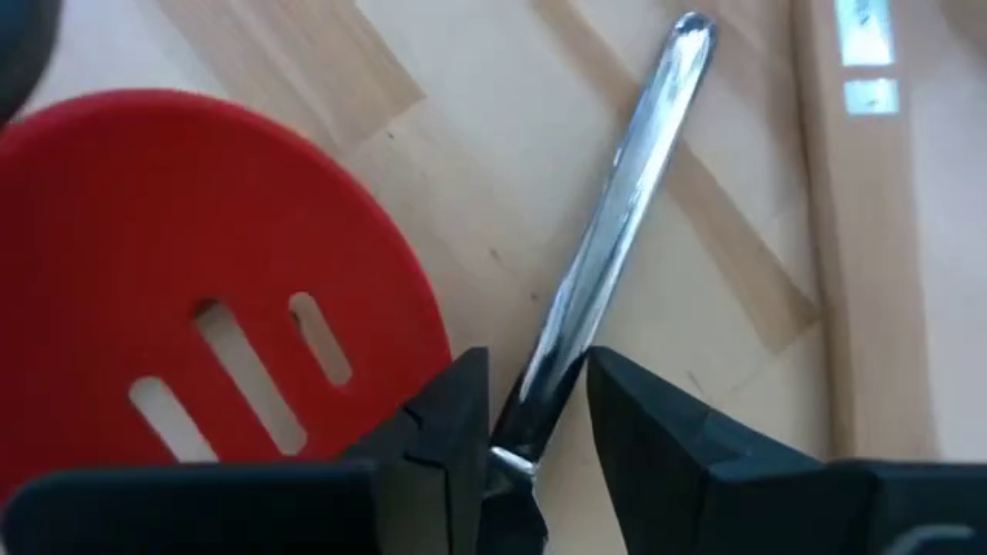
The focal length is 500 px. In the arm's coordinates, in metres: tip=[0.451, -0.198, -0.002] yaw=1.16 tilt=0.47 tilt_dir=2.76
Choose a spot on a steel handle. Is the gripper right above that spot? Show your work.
Steel handle: pixel (543, 387)
Spot straight below the gripper: (543, 369)
Error right in the picture ≈ 0.000 m
Error up in the picture ≈ -0.003 m
Picture right, in the arm's axes = (cos(yaw), sin(yaw)) = (cos(1.16), sin(1.16)) = (0.399, 0.917)
Picture up, in the arm's axes = (-sin(yaw), cos(yaw)) = (-0.917, 0.399)
Move = error right * picture right + error up * picture up = 0.000 * (0.399, 0.917) + (-0.003) * (-0.917, 0.399) = (0.003, -0.001) m
Target = tip + move = (0.451, -0.198) + (0.003, -0.001) = (0.454, -0.199) m
Length of the move = sqrt(0.003^2 + (-0.001)^2) = 0.003 m
Lined up (within 0.02 m)? 0.003 < 0.02, so yes
